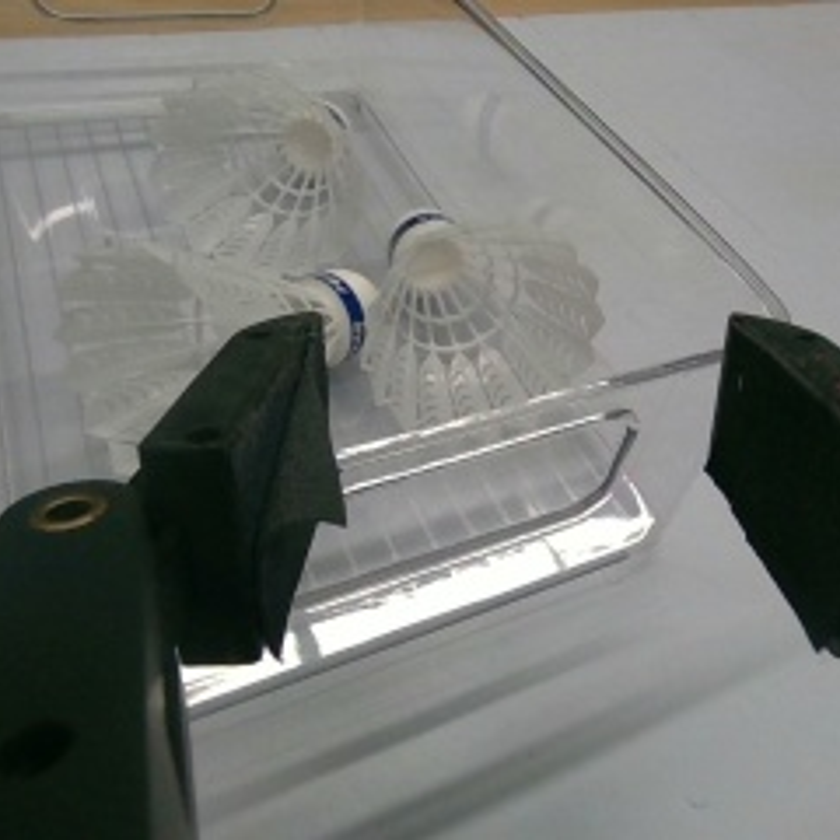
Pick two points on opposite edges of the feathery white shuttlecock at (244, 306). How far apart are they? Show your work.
Physical size ≈ 7.4 cm
Opposite edges: (71, 360), (352, 273)
Size in the image = √((352 − 71)² + (360 − 273)²) = 294 px
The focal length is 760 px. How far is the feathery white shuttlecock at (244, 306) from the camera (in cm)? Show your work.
Depth = focal length × physical size / size in the image = 760 × 7.4 / 294 = 19.1 cm
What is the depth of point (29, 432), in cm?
19.5
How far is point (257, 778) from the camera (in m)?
0.146
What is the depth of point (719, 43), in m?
0.451
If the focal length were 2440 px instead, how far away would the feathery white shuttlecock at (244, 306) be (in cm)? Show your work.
Depth = focal length × physical size / size in the image = 2440 × 7.4 / 294 = 61.4 cm
